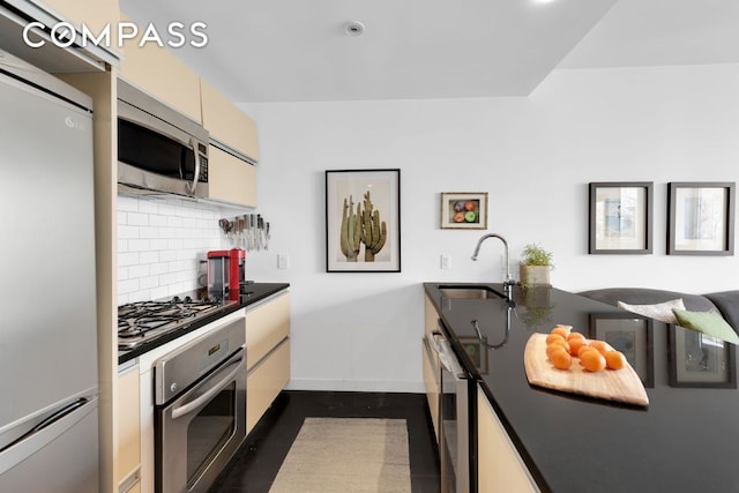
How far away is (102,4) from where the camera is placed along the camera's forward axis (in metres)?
1.09

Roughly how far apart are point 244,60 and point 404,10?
110 cm

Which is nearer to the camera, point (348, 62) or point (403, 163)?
point (348, 62)

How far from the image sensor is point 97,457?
108 centimetres

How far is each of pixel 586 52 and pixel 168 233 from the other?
309 centimetres

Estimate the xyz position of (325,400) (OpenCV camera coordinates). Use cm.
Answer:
(-35, 120, 276)

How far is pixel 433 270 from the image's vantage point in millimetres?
2867

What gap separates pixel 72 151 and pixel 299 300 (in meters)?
2.10

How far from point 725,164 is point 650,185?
588 millimetres

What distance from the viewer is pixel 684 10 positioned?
2000 millimetres

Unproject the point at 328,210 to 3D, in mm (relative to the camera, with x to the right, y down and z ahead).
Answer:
(-334, -292, 2871)

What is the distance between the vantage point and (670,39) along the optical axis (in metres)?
2.33

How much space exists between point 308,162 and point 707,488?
2.80 meters

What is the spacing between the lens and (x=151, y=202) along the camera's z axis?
208 centimetres

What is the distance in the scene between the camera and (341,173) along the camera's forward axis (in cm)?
287

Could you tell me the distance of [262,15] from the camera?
1.79 meters

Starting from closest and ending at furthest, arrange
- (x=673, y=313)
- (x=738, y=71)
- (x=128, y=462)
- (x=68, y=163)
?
(x=68, y=163) < (x=128, y=462) < (x=673, y=313) < (x=738, y=71)

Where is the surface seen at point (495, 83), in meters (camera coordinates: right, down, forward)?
(0.92, -1.19, 2.57)

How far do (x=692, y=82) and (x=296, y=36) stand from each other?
118 inches

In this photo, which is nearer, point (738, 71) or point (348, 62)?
point (348, 62)

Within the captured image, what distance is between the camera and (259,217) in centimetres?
288

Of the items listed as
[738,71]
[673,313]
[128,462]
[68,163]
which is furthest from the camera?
[738,71]

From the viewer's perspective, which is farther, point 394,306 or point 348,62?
point 394,306
